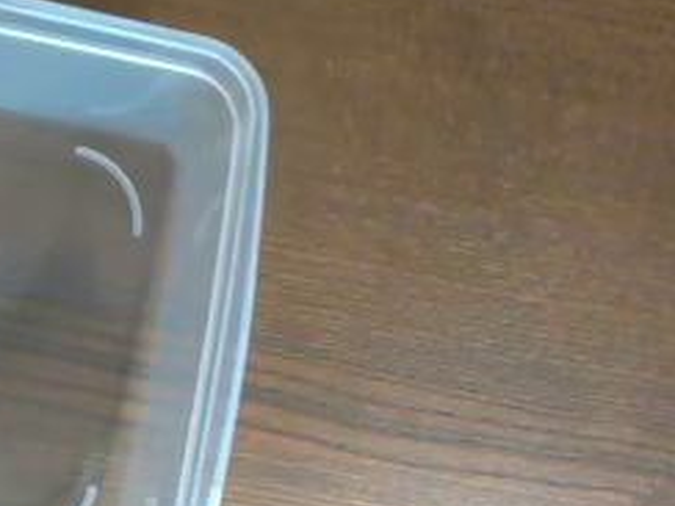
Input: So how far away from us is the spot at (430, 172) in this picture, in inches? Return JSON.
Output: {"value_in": 13.5}
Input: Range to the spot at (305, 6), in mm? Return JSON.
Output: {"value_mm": 331}
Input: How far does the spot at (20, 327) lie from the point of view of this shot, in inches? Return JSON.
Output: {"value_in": 12.2}
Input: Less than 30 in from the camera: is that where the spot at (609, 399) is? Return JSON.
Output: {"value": true}
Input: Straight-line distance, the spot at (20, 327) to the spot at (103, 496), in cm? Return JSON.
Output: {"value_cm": 6.9}
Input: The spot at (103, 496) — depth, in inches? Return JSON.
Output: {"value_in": 12.6}
